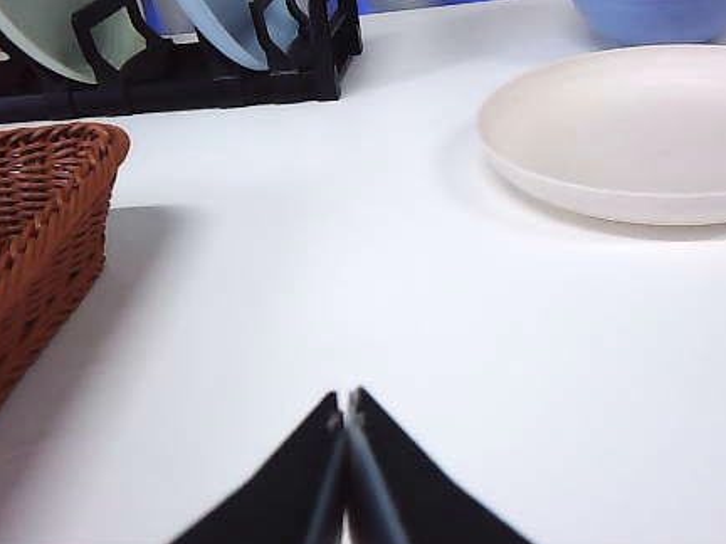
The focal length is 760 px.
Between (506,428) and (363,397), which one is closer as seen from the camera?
(363,397)

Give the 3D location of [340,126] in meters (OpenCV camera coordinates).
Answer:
(-0.016, -0.103, 0.531)

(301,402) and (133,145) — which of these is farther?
(133,145)

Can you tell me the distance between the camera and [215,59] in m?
0.584

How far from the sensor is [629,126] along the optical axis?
452 mm

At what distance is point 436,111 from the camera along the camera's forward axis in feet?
1.741

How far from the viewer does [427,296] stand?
0.347 metres

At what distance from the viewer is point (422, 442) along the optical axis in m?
0.274

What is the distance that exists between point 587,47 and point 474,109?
0.433 feet

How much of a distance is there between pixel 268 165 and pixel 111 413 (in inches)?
8.98

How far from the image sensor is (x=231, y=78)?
0.582m

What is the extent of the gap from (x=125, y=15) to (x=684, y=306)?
546mm

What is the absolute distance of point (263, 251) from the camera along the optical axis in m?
0.403

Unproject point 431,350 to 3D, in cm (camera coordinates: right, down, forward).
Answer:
(2.8, 3.3, 31.5)

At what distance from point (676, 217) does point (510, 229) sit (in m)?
0.078

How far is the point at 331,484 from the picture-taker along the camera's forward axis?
0.101 meters

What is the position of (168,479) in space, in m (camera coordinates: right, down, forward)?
(-0.071, 0.075, 0.275)

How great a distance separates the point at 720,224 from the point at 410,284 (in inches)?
5.85

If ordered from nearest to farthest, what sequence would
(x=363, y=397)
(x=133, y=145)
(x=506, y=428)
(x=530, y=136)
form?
1. (x=363, y=397)
2. (x=506, y=428)
3. (x=530, y=136)
4. (x=133, y=145)

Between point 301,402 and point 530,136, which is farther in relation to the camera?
point 530,136

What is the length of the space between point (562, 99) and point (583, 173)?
0.273 feet

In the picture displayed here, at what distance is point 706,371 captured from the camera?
0.284 m

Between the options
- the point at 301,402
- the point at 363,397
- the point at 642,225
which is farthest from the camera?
the point at 642,225
